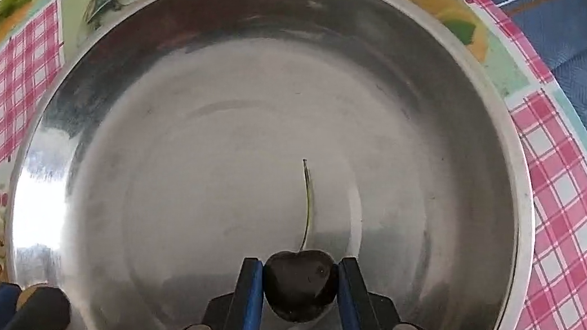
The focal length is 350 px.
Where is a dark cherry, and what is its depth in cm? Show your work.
Position in the image: (301, 284)
Endpoints: (300, 250), (300, 322)
Size in pixels = 322 - 250 = 72 px
True size: about 2.5 cm
Depth = focal length * true size / size in pixels = 350 * 2.5 / 72 = 12.2 cm
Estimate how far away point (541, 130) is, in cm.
13.3
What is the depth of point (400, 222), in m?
0.134
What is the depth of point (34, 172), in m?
0.141
